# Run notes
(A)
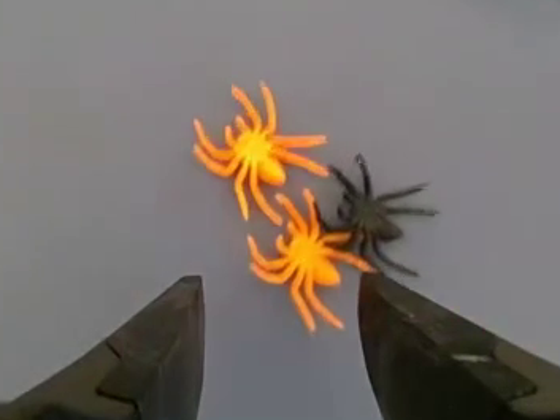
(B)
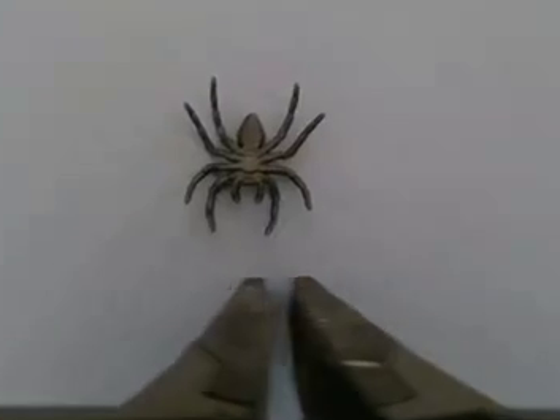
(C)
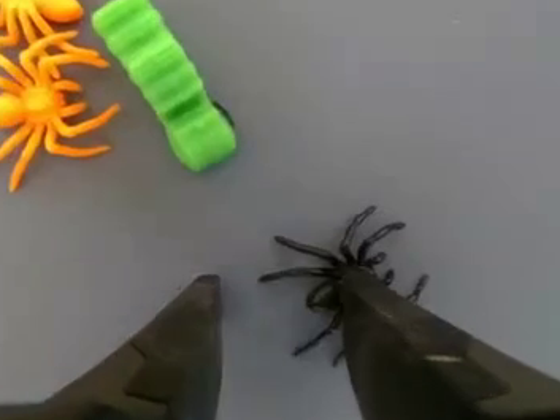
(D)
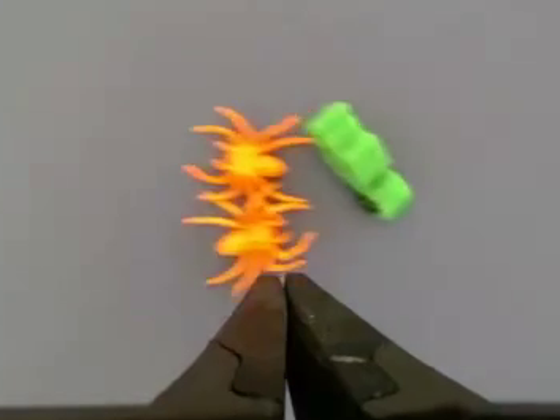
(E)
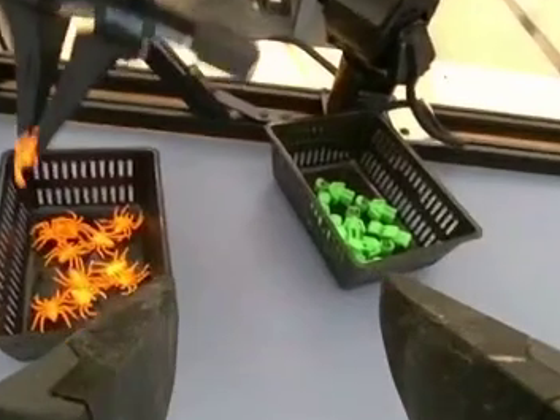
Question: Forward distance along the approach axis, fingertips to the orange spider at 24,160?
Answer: 6.8 inches

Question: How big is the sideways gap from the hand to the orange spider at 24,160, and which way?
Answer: left by 4.7 inches

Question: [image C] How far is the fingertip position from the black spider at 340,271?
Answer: 0.6 inches

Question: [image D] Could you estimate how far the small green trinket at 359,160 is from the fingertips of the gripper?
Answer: 1.9 inches

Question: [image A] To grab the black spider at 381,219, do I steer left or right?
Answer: right

